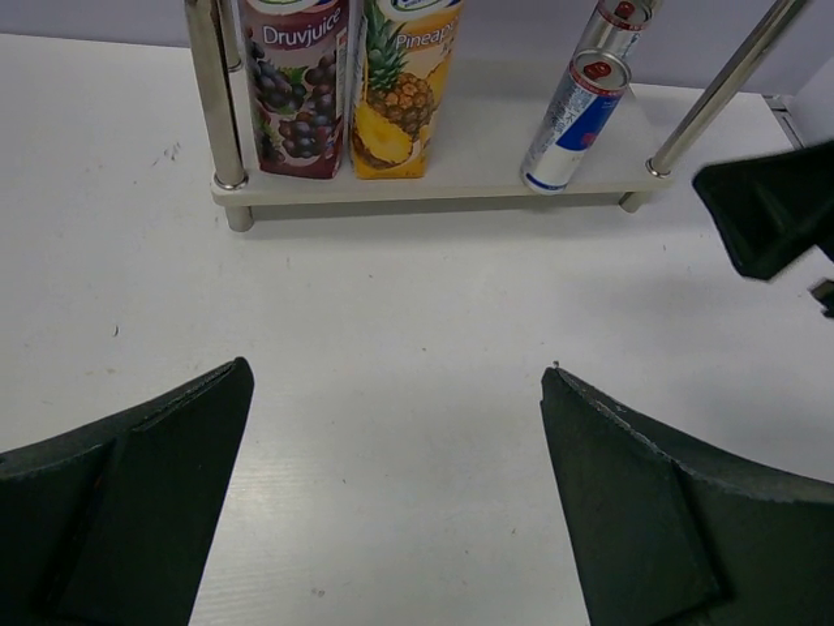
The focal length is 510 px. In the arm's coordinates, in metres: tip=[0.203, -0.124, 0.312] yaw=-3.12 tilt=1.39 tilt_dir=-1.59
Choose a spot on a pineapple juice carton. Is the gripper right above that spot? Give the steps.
Pineapple juice carton: pixel (407, 35)
Where the gripper would land: (333, 514)
Error right in the image ≈ 0.012 m
Error up in the image ≈ 0.286 m
Image right, in the arm's axes = (cos(yaw), sin(yaw)) = (cos(-3.12), sin(-3.12)) = (-1.000, -0.022)
Image up, in the arm's axes = (-sin(yaw), cos(yaw)) = (0.022, -1.000)
Move = error right × image right + error up × image up = 0.012 × (-1.000, -0.022) + 0.286 × (0.022, -1.000) = (-0.006, -0.286) m
Goal = tip + move = (0.203, -0.124) + (-0.006, -0.286) = (0.197, -0.410) m
Distance to move = √((-0.006)² + (-0.286)²) = 0.286 m
Lined up (within 0.02 m)? 0.286 ≥ 0.02, so no
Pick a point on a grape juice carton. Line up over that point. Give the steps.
Grape juice carton: pixel (296, 38)
Where the gripper would land: (333, 514)
Error right in the image ≈ -0.062 m
Error up in the image ≈ 0.272 m
Image right, in the arm's axes = (cos(yaw), sin(yaw)) = (cos(-3.12), sin(-3.12)) = (-1.000, -0.022)
Image up, in the arm's axes = (-sin(yaw), cos(yaw)) = (0.022, -1.000)
Move = error right × image right + error up × image up = -0.062 × (-1.000, -0.022) + 0.272 × (0.022, -1.000) = (0.068, -0.271) m
Goal = tip + move = (0.203, -0.124) + (0.068, -0.271) = (0.271, -0.395) m
Distance to move = √(0.068² + (-0.271)²) = 0.279 m
Already lined up (within 0.02 m)? 0.279 ≥ 0.02, so no
